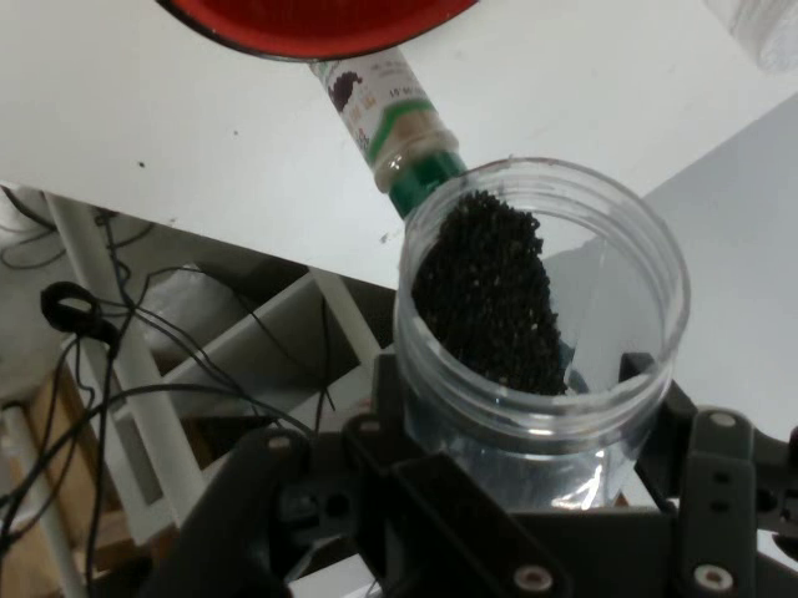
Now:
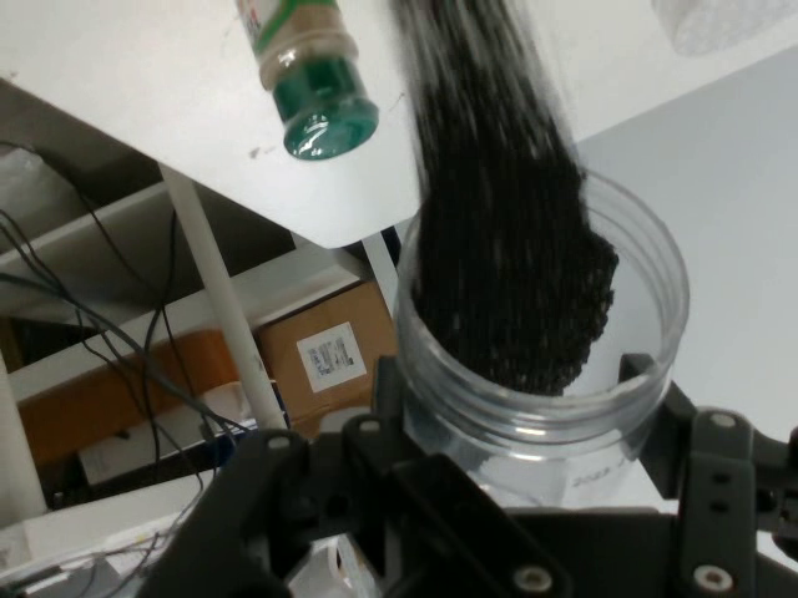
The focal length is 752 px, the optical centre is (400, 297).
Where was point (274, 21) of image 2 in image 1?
[379, 134]
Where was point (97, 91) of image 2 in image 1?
[244, 217]
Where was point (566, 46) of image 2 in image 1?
[664, 76]
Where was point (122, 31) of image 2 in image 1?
[257, 164]
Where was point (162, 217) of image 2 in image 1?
[313, 305]
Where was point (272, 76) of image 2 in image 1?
[385, 181]
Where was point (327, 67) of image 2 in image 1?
[432, 163]
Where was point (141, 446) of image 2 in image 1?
hidden
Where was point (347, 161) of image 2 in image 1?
hidden
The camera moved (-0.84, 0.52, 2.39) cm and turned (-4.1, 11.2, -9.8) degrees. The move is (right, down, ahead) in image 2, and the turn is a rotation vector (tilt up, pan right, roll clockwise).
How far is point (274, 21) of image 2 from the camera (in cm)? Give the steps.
Match in image 1: (379, 134)
Lens distortion: small
With the camera's turn undone = (379, 134) rotated by (4.1, -11.2, 9.8) degrees = (262, 58)
Disparity in y = 58 - 21 = 37 px
Pixels from centre = 58 - 297 = -239 px
Depth = (focal length · move down - pixels from centre · move ahead) / disparity = (752 · 0.52 - (-239) · 2.39) / 37 = (391.04 - (-571.21)) / 37 = 962.25 / 37 = 26.0 cm
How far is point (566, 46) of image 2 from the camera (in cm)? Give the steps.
Match in image 1: (664, 76)
Lens distortion: small
With the camera's turn undone = (664, 76) rotated by (4.1, -11.2, 9.8) degrees = (549, 64)
Disparity in y = 64 - 46 = 18 px
Pixels from centre = 64 - 297 = -233 px
Depth = (focal length · move down - pixels from centre · move ahead) / disparity = (752 · 0.52 - (-233) · 2.39) / 18 = (391.04 - (-556.87)) / 18 = 947.91 / 18 = 52.7 cm
